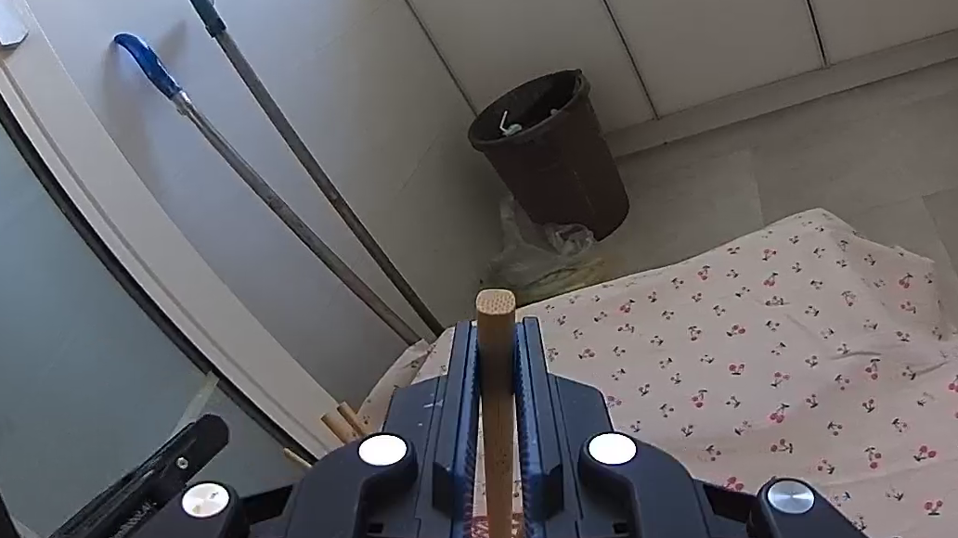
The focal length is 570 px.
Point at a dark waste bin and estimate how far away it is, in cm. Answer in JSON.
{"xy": [556, 166], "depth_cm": 105.6}
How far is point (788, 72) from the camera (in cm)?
108.9
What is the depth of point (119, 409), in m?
0.42
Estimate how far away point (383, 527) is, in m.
0.07
